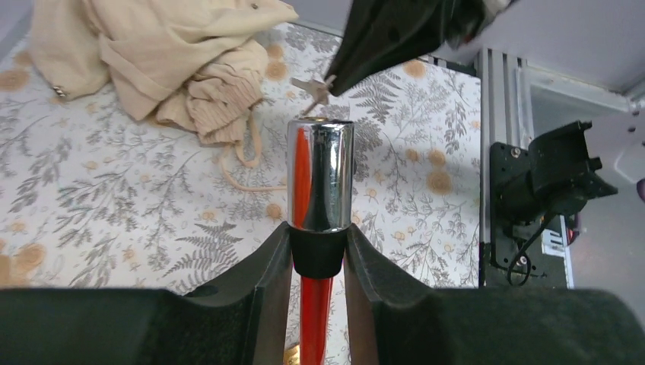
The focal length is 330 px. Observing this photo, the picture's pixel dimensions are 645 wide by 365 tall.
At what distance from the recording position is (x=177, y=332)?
3.8 cm

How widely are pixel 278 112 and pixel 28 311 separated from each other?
18.44 inches

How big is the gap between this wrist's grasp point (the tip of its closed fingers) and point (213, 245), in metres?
0.280

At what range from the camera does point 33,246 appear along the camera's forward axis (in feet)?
1.182

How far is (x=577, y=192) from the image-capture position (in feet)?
1.148

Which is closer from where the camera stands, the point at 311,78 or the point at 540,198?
the point at 540,198

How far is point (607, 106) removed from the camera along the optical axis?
60.3 centimetres

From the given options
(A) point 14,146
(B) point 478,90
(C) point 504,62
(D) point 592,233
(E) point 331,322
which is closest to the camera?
(E) point 331,322

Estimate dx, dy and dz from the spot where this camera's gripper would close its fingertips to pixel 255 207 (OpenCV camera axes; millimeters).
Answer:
(-85, 8, 269)

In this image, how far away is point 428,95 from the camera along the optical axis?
1.782 ft

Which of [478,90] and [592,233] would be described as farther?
[478,90]

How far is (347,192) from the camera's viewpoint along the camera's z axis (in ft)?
0.399

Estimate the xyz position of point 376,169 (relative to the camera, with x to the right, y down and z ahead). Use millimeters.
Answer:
(76, -23, 469)

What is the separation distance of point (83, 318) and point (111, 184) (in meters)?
0.441

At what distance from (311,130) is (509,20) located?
620 mm

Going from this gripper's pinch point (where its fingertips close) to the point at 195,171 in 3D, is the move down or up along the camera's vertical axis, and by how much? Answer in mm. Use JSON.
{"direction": "up", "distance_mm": 38}

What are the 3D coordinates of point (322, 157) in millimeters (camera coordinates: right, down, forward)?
(0, -10, 111)

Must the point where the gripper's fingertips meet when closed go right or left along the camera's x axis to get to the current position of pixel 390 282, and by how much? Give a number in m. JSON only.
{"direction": "right", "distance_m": 0.019}

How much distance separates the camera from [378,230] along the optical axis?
1.416 feet

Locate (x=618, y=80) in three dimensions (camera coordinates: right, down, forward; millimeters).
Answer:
(561, -200, 616)

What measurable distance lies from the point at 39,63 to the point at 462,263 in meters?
0.621

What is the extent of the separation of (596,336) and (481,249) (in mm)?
460

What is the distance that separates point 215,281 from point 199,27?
1.330ft

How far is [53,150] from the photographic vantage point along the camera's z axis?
408 millimetres

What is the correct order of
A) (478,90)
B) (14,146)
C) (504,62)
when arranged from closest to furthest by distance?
(14,146)
(478,90)
(504,62)

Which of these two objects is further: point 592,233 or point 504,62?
point 504,62

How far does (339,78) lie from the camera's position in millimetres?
220
